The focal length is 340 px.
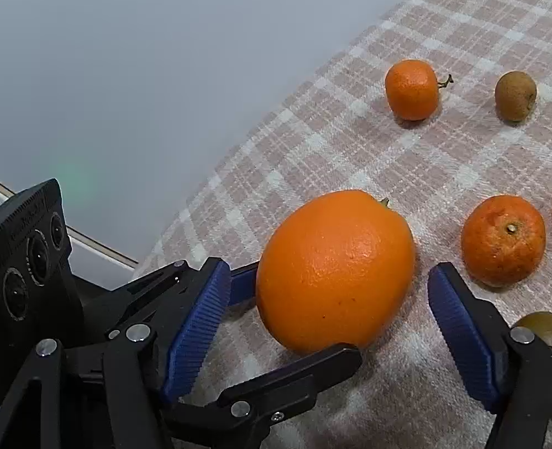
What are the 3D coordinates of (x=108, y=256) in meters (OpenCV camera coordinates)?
(-0.162, 0.035, 0.299)

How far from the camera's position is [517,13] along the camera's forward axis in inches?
6.49

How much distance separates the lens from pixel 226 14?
0.209 meters

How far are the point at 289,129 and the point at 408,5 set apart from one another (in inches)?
6.09

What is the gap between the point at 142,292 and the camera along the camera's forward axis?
0.183 meters

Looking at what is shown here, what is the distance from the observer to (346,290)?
0.392 feet

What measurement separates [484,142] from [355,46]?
0.148 m

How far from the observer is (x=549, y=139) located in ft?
0.430

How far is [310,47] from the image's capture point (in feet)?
0.820

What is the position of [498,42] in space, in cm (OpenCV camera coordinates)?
(14.8, -12.0, 16.9)

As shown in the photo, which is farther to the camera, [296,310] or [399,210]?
[399,210]

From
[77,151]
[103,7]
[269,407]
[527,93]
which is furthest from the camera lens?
[77,151]

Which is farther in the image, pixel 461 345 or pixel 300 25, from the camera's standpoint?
pixel 300 25

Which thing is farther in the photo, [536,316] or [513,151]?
[513,151]

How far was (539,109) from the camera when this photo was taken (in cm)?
13.9

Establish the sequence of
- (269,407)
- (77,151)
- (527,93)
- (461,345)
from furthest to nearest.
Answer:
(77,151) > (527,93) > (269,407) > (461,345)

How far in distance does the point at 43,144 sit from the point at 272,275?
0.694 ft

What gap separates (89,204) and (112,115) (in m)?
0.084

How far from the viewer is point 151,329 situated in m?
0.081

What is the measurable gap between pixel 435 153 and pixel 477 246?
0.246ft

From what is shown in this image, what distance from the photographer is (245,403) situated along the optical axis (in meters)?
0.106

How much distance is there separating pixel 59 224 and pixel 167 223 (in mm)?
165

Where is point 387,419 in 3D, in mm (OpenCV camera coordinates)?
(46, 90, 130)
